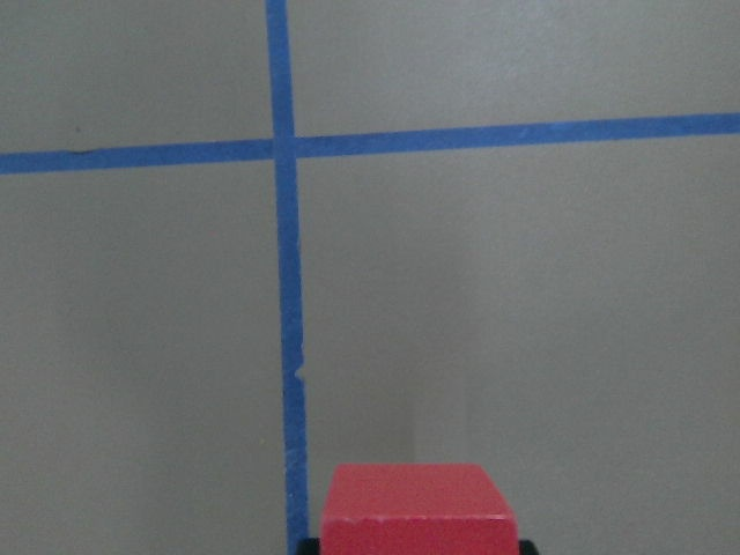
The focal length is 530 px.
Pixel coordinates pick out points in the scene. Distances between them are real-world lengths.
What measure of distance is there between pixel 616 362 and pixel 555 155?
0.096 m

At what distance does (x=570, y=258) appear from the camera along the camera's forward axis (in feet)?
0.784

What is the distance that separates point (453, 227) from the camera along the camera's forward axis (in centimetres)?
24.2

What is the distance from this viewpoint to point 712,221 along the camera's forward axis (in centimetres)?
23.9

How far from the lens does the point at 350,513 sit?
0.140 metres

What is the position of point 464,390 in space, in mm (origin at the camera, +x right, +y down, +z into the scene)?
(41, 51, 235)

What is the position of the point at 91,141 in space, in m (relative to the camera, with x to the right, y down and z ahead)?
(-0.131, -0.063, 0.250)

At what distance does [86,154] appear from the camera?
250mm

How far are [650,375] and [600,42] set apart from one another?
0.154m

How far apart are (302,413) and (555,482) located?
0.114 metres

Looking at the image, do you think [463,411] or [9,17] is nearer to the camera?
[463,411]

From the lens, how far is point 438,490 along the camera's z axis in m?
0.156

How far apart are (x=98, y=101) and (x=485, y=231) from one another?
0.191m

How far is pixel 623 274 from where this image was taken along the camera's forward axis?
0.779 ft

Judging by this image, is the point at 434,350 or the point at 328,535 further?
the point at 434,350

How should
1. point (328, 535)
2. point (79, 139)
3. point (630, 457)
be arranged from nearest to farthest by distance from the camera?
1. point (328, 535)
2. point (630, 457)
3. point (79, 139)

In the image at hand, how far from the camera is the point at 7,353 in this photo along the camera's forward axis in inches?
9.53

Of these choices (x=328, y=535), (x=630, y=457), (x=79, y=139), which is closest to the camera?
(x=328, y=535)

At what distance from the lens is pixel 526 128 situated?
0.245 m

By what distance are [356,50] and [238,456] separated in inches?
7.61

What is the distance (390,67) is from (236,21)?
77mm

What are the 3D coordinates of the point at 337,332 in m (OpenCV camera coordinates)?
(-0.015, 0.025, 0.239)

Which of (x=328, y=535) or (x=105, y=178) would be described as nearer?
(x=328, y=535)
